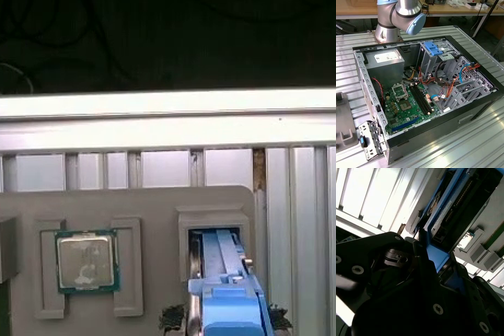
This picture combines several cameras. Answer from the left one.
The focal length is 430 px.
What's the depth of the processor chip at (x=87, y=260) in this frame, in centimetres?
approx. 26.1 cm
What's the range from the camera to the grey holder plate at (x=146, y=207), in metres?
approx. 0.270 m
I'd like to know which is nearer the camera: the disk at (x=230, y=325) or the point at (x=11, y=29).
the disk at (x=230, y=325)
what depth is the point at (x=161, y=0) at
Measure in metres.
approx. 1.089 m
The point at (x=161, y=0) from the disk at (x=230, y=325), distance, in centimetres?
approx. 107.4 cm
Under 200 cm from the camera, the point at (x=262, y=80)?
yes
